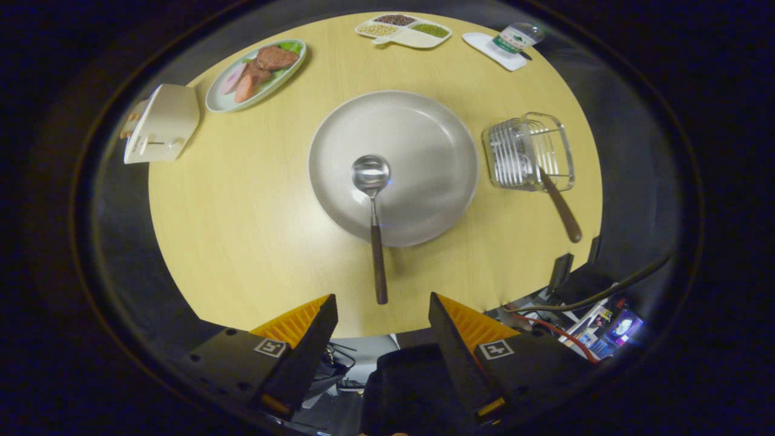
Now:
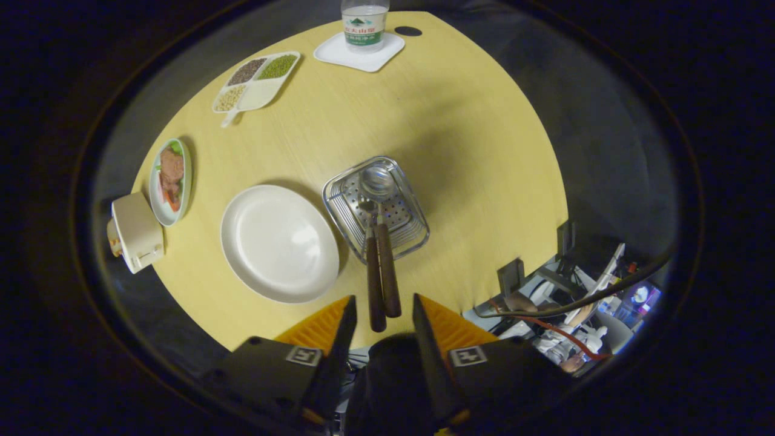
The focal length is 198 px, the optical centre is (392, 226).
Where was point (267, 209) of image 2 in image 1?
[398, 123]
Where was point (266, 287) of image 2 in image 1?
[342, 213]
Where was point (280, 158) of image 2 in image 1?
[426, 89]
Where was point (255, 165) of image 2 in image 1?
[395, 83]
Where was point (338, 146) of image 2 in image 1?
[482, 104]
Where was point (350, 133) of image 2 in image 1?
[492, 100]
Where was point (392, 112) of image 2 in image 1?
[520, 102]
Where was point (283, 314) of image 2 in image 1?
[333, 262]
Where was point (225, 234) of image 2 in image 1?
[322, 129]
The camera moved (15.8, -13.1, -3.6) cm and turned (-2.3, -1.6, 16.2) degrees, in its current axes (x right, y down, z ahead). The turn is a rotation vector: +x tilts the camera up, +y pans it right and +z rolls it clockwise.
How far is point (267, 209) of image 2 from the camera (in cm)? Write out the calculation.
Match in image 1: (398, 123)
Lens distortion: too large to triangulate
Depth by eye ~ 25.8 cm
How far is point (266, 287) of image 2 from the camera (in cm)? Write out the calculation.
Match in image 1: (342, 213)
Lens distortion: too large to triangulate
Depth by eye ~ 27.8 cm
